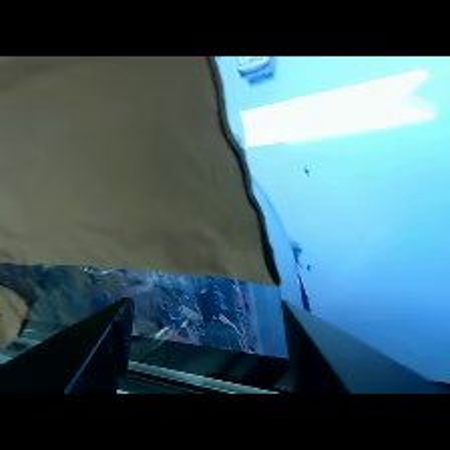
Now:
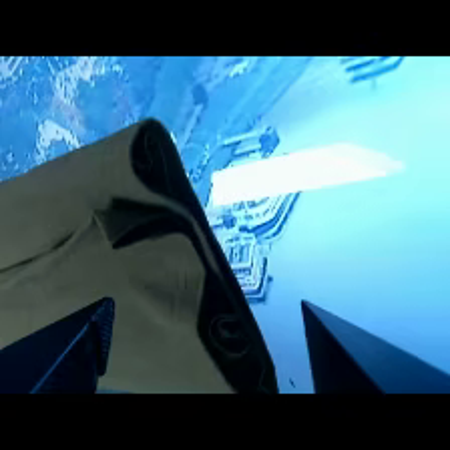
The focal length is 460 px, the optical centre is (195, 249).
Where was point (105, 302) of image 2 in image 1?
on the gripper
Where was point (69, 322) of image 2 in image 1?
on the gripper
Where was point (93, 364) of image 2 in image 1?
on the gripper
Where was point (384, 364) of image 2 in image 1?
on the gripper
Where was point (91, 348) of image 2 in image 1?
on the gripper
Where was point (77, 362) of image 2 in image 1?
on the gripper
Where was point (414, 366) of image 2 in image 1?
on the gripper
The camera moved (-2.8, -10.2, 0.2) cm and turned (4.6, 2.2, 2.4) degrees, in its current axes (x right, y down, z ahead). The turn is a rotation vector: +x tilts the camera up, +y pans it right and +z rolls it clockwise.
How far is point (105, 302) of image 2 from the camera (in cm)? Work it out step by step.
Match in image 1: it moves with the camera, so can't triangulate
Depth ≈ 15.9 cm
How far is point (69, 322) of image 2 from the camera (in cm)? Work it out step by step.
Match in image 1: it moves with the camera, so can't triangulate
Depth ≈ 14.0 cm
